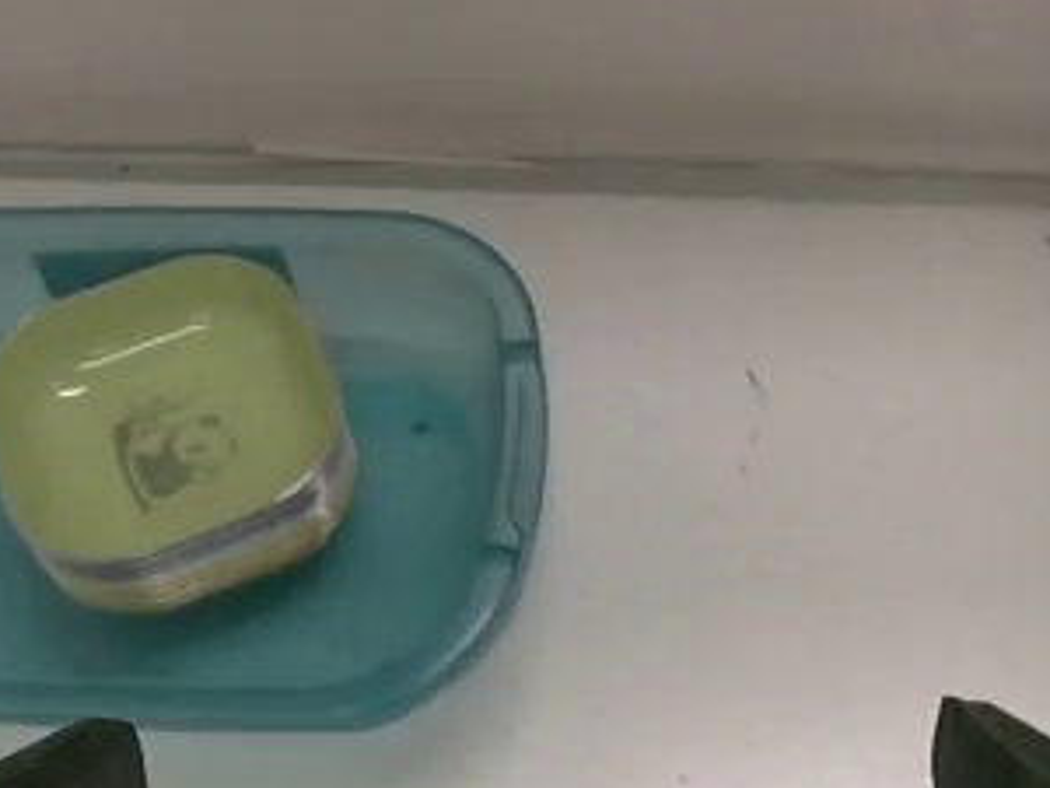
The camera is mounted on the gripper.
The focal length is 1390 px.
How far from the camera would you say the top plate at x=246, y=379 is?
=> 0.613 meters
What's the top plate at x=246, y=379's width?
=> 0.148 meters
